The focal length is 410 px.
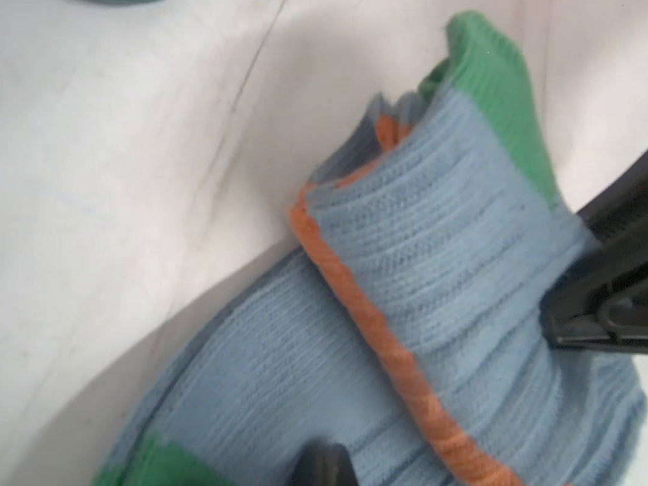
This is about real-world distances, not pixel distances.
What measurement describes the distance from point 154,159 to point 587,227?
0.106 metres

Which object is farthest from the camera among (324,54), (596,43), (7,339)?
(596,43)

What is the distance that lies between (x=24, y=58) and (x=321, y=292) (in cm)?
7.8

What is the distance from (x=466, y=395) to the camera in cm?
8.8

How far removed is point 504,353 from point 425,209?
0.122 feet

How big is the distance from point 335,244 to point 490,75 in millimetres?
47

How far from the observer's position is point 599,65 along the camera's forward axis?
0.780 feet

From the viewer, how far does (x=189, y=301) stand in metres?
0.093

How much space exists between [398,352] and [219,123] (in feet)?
0.221

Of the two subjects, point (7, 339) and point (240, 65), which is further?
point (240, 65)

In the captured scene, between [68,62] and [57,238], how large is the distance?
3.6 centimetres

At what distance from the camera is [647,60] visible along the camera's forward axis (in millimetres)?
280

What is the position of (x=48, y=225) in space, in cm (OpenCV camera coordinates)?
(-5.4, -0.3, 8.1)

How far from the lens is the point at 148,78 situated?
9.6 cm

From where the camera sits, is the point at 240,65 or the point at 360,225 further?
the point at 240,65

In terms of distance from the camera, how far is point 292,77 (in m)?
0.118

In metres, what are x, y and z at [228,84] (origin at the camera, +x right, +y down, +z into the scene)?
(-0.025, -0.039, 0.107)

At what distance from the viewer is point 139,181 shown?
0.091 metres

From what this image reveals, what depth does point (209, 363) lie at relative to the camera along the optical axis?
87 millimetres

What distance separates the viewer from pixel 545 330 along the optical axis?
100 mm

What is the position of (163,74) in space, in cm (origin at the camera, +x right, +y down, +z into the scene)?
(-3.8, -3.8, 9.8)

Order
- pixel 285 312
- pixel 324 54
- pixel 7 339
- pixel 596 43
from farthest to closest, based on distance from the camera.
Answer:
pixel 596 43
pixel 324 54
pixel 285 312
pixel 7 339
